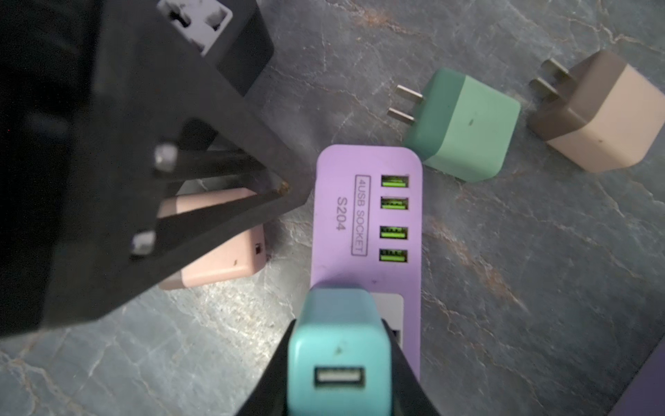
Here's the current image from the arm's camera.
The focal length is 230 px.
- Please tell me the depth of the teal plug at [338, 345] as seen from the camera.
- About 6.2 cm
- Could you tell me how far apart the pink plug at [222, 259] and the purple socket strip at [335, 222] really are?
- About 5.5 cm
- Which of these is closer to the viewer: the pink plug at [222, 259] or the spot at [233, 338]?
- The pink plug at [222, 259]
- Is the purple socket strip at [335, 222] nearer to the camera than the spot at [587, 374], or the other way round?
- The purple socket strip at [335, 222]
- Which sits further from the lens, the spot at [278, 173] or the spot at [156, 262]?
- The spot at [278, 173]
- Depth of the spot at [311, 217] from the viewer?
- About 13.6 cm
